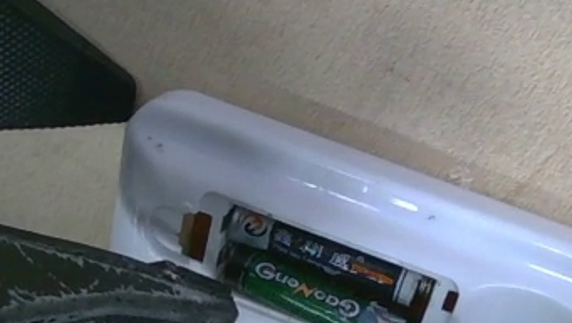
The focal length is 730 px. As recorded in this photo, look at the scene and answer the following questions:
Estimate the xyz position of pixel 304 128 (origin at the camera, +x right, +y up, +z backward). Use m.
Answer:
(0.005, 0.007, -0.164)

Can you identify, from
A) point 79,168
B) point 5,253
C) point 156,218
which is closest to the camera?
point 5,253

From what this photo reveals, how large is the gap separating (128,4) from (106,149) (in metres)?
0.036

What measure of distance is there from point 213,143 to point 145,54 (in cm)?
3.3

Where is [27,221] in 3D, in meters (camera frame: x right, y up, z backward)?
(-0.066, -0.016, -0.200)

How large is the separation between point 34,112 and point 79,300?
0.072m

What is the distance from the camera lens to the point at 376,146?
0.160 m

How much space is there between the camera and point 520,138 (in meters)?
0.148

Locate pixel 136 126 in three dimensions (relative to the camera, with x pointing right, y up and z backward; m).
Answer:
(-0.030, 0.007, -0.158)

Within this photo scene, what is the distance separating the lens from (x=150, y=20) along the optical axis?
170 millimetres

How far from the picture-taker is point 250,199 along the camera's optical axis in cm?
15.2

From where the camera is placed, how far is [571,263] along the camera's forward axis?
0.453ft

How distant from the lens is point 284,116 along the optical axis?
0.542ft

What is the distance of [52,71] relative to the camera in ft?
0.511

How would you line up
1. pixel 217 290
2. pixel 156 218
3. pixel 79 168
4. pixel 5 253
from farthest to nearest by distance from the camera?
pixel 79 168 > pixel 156 218 > pixel 217 290 > pixel 5 253

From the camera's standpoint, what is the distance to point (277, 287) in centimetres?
15.3

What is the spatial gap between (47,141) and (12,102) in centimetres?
3.3

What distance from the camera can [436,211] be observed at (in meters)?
0.144

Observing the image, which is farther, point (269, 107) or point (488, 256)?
point (269, 107)

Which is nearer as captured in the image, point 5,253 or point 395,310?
point 5,253

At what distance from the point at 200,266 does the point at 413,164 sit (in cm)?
5.1

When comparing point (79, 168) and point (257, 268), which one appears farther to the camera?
point (79, 168)

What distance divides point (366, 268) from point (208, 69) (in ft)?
0.187
